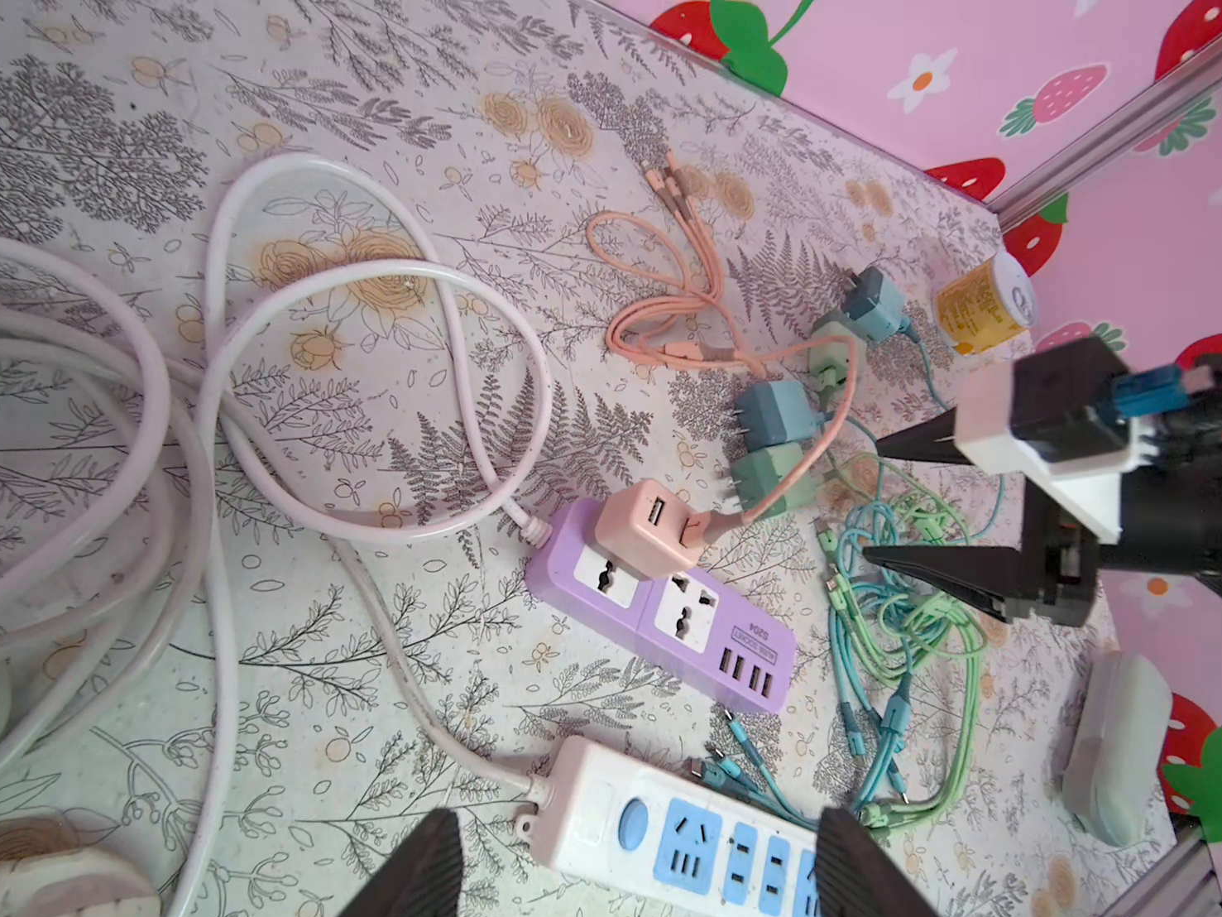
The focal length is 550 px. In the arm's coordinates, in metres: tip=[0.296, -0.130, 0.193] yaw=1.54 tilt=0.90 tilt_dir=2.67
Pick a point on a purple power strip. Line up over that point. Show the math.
Purple power strip: at (684, 618)
Spot straight below the gripper: (435, 768)
Offset right in the image: about 0.116 m
Offset up in the image: about 0.067 m
Image right, in the arm's axes = (cos(yaw), sin(yaw)) = (cos(1.54), sin(1.54)) = (0.031, 1.000)
Image up, in the arm's axes = (-sin(yaw), cos(yaw)) = (-1.000, 0.031)
Move = offset right * image right + offset up * image up = 0.116 * (0.031, 1.000) + 0.067 * (-1.000, 0.031) = (-0.063, 0.118) m
New position = tip + move = (0.296, -0.130) + (-0.063, 0.118) = (0.233, -0.012) m
Length of the move = sqrt((-0.063)^2 + 0.118^2) = 0.134 m
Lined up already (within 0.02 m)? 0.134 >= 0.02, so no
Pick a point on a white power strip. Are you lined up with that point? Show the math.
White power strip: at (634, 829)
Spot straight below the gripper: (435, 768)
Offset right in the image: about 0.086 m
Offset up in the image: about -0.026 m
Image right, in the arm's axes = (cos(yaw), sin(yaw)) = (cos(1.54), sin(1.54)) = (0.031, 1.000)
Image up, in the arm's axes = (-sin(yaw), cos(yaw)) = (-1.000, 0.031)
Move = offset right * image right + offset up * image up = 0.086 * (0.031, 1.000) + (-0.026) * (-1.000, 0.031) = (0.029, 0.085) m
New position = tip + move = (0.296, -0.130) + (0.029, 0.085) = (0.325, -0.045) m
Length of the move = sqrt(0.029^2 + 0.085^2) = 0.090 m
Lined up (within 0.02 m)? 0.090 >= 0.02, so no
